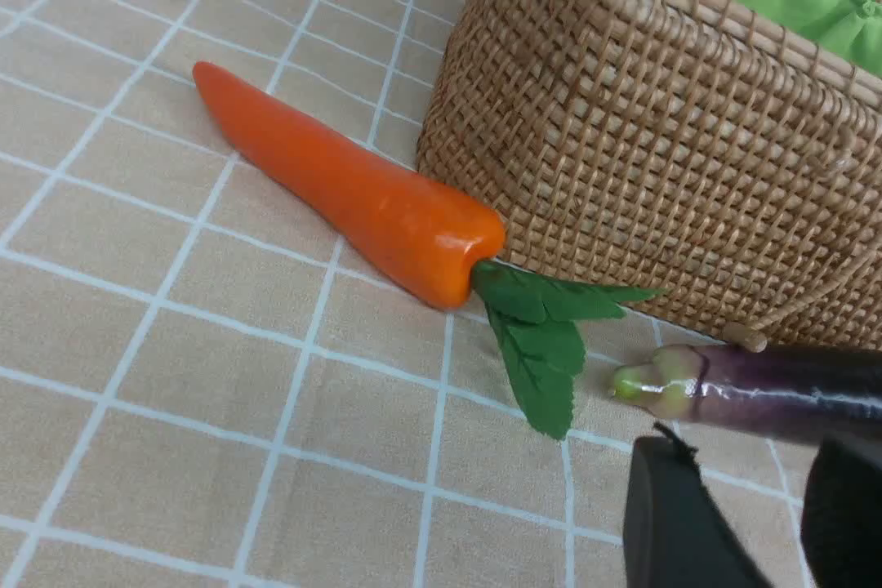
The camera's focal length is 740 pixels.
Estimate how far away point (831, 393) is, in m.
0.294
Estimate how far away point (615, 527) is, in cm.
25.9
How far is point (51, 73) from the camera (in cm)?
29.8
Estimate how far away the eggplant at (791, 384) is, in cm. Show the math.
Real size ≈ 3.9 cm
Edges: (786, 441), (795, 346)
Size in the image = √((795 - 786)² + (441 - 346)²) = 95 px
Distance = focal length × real size / size in the image = 740 × 3.9 / 95 = 30.4 cm
